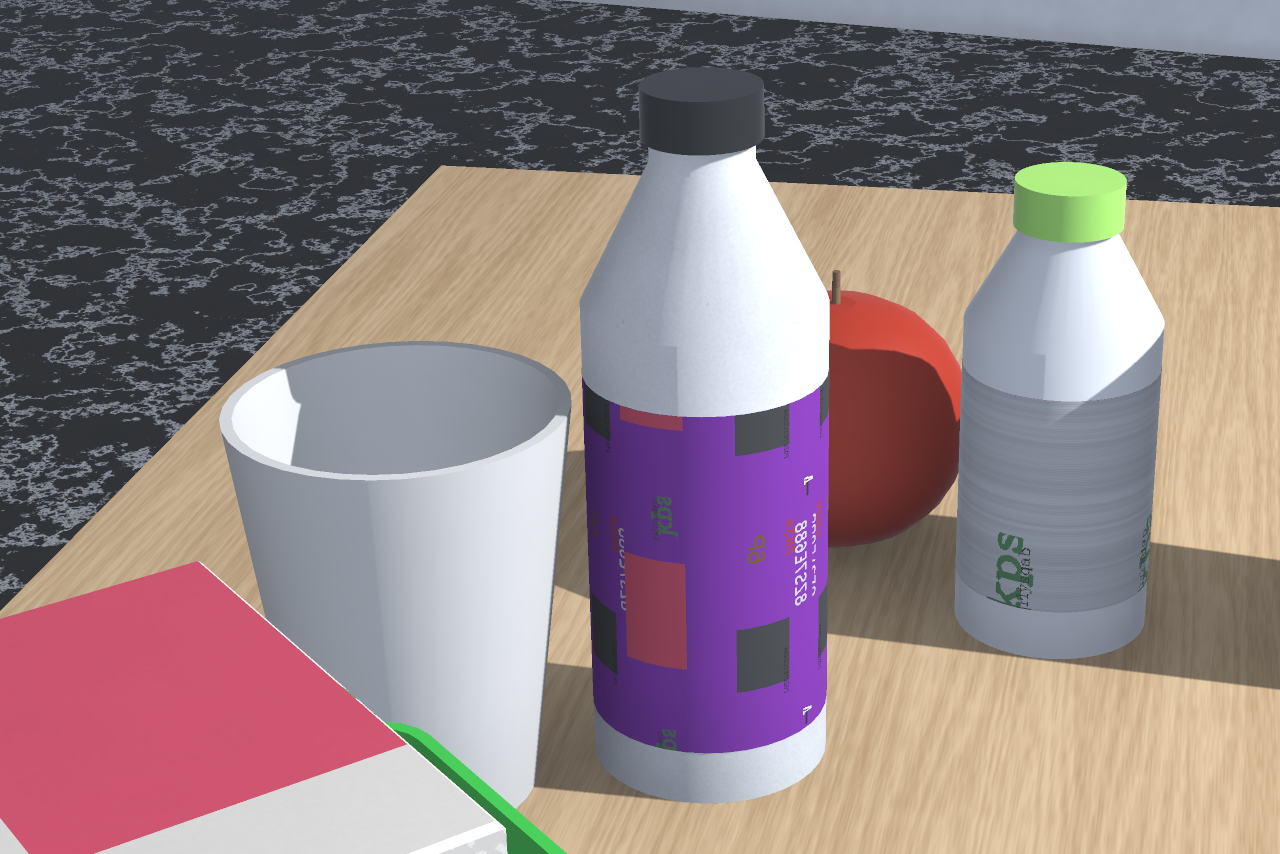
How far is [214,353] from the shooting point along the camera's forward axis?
285.8cm

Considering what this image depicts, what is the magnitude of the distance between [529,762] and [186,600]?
33.3cm

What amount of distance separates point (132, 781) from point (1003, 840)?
0.38m

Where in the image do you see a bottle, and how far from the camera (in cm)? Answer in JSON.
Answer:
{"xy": [1059, 426], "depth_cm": 66.5}

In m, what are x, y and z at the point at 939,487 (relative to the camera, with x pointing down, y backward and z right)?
(0.018, -0.738, 0.090)

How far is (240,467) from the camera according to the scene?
58.2cm

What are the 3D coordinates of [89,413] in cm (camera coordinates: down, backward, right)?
(-1.5, -270.4, -60.7)

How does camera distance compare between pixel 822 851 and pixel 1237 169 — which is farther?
pixel 1237 169

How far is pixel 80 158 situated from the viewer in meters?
3.57

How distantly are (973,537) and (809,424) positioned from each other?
0.11 meters

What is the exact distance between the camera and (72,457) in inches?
102.21

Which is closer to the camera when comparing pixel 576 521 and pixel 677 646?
pixel 677 646

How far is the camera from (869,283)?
974 mm

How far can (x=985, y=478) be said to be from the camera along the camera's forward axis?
68.4cm

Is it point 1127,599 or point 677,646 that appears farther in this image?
point 1127,599

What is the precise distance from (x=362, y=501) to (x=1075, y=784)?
20.4 centimetres

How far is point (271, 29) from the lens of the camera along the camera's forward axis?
4227 millimetres

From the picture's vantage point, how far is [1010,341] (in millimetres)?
663
